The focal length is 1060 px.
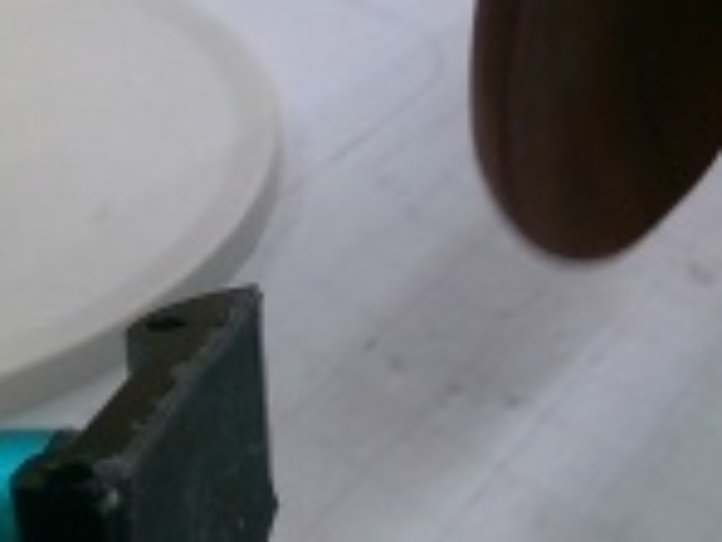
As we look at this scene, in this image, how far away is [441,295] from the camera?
0.280m

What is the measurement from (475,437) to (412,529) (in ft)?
0.097

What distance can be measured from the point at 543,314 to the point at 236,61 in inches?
5.27

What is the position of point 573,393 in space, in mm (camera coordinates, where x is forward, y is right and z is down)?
(255, 52, 30)

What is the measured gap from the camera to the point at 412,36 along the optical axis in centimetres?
37.7

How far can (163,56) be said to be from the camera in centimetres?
34.4

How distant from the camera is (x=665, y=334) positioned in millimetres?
270

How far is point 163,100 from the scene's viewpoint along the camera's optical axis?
1.071 feet

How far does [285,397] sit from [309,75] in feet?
0.457

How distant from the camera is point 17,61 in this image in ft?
1.112

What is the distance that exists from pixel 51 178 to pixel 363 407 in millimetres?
111

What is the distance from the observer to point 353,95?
34.9 centimetres

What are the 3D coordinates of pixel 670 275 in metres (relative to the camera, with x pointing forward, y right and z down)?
(0.286, 0.086, 0.001)

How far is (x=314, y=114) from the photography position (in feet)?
1.118

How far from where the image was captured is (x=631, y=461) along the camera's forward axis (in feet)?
0.785

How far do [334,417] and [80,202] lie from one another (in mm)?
94

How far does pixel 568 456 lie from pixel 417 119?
137mm

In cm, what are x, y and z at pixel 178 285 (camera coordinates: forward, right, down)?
(26.7, -4.4, 0.4)
